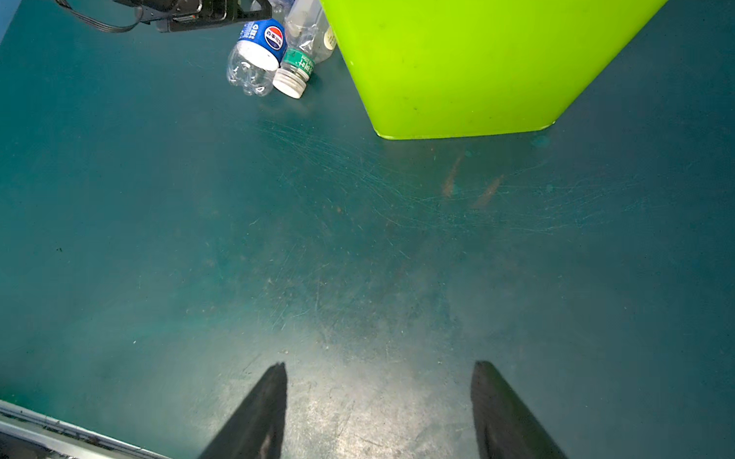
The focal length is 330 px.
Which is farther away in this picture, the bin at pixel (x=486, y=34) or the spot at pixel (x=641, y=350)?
The spot at pixel (x=641, y=350).
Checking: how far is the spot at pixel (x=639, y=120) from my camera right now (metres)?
Roughly 0.368 metres.
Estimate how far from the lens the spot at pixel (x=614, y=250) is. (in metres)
Roughly 0.353 metres.
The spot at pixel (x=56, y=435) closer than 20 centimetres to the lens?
No.
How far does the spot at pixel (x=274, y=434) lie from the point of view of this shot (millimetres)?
Roughly 91 millimetres.
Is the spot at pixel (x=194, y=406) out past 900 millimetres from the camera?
No.
